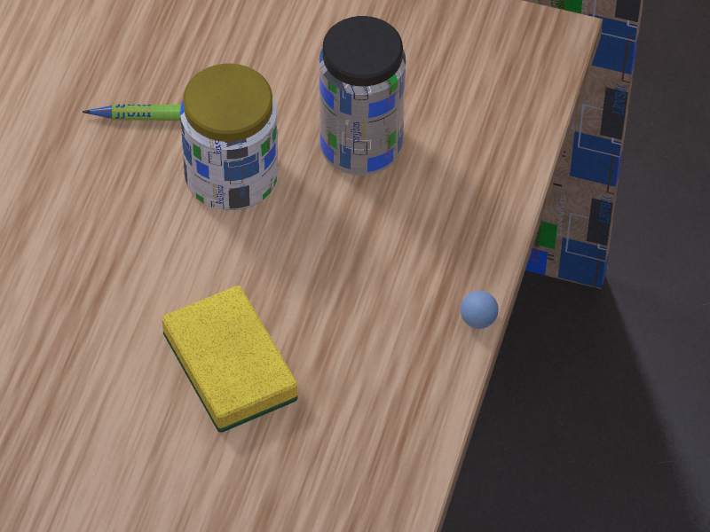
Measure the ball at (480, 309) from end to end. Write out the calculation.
Physical span ≈ 3.2 cm
Edges: (460, 309), (498, 309)
Apparent span = 498 - 460 = 38 px
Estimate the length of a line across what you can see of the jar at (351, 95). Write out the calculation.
Physical span ≈ 7.3 cm
Edges: (319, 95), (404, 95)
Apparent span = 404 - 319 = 85 px
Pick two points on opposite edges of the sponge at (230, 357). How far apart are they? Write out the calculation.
Physical span ≈ 7.7 cm
Edges: (190, 380), (269, 336)
Apparent span = √((269 - 190)² + (380 - 336)²) = 90 px
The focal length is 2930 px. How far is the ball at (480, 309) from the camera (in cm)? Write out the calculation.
Distance = focal length × physical span / apparent span = 2930 × 3.2 / 38 = 246.7 cm
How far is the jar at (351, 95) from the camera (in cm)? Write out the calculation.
Distance = focal length × physical span / apparent span = 2930 × 7.3 / 85 = 251.6 cm
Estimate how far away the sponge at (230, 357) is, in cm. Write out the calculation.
Distance = focal length × physical span / apparent span = 2930 × 7.7 / 90 = 250.7 cm
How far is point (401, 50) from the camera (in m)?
2.499
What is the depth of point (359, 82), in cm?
248.6
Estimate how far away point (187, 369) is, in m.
2.463
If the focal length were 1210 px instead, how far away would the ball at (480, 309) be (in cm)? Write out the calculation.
Distance = focal length × physical span / apparent span = 1210 × 3.2 / 38 = 101.9 cm
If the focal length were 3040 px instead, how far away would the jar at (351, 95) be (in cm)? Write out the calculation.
Distance = focal length × physical span / apparent span = 3040 × 7.3 / 85 = 261.1 cm
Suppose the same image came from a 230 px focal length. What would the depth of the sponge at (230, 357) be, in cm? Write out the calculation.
Distance = focal length × physical span / apparent span = 230 × 7.7 / 90 = 19.7 cm
